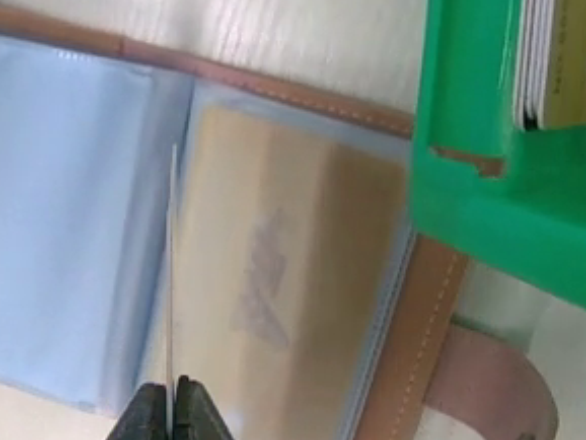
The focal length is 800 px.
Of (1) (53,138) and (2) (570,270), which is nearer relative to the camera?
(2) (570,270)

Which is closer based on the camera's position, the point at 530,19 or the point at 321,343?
the point at 530,19

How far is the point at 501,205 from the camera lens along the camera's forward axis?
0.129 metres

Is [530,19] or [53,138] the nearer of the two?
[530,19]

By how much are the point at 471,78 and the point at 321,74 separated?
55 millimetres

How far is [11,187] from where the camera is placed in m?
0.207

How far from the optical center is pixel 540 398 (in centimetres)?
16.9

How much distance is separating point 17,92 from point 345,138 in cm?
8.7

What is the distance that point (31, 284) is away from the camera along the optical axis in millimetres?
211

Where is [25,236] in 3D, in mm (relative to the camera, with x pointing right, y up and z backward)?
(-72, -4, -208)

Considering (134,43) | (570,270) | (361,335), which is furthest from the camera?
(134,43)

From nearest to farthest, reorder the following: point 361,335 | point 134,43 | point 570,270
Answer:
point 570,270
point 361,335
point 134,43

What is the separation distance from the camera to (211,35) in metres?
0.200

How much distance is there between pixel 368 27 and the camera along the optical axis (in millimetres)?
185

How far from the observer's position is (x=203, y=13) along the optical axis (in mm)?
200

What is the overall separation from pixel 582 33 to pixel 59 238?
0.135 meters

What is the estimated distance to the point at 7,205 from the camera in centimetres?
20.8

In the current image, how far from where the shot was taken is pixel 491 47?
0.449ft

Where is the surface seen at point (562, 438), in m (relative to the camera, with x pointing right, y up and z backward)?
(0.059, -0.048, -0.179)

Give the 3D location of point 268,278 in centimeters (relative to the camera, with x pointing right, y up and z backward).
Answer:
(-0.6, -1.4, -19.0)

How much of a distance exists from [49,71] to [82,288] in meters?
0.057

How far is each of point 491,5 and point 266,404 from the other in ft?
0.347

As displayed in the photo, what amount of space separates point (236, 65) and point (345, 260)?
5.4 cm
